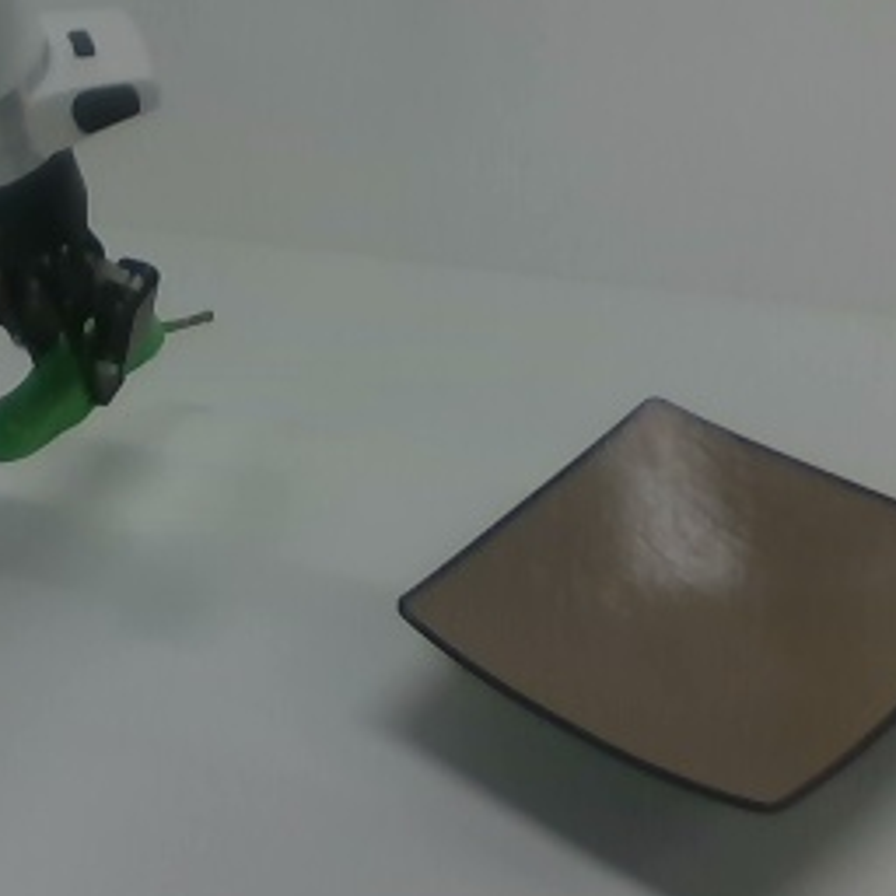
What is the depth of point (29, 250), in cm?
101.9
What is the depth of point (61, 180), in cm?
101.3
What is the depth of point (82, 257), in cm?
104.3
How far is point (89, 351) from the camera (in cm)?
108.6
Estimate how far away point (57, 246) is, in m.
1.026
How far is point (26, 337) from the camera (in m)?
1.111
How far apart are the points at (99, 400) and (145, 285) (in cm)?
10.0
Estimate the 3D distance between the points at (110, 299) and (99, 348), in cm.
4.7
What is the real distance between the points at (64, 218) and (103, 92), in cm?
7.5
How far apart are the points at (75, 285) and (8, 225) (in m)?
0.059
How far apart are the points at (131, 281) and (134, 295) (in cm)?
0.8
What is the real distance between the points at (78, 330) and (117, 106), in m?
0.140
